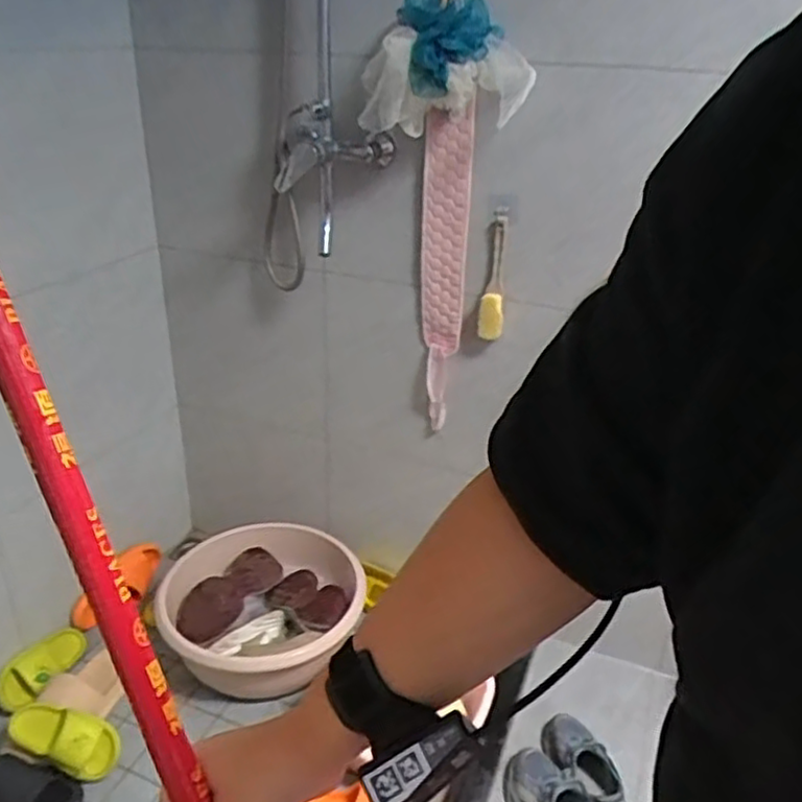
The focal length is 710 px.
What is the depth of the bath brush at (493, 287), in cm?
119.0
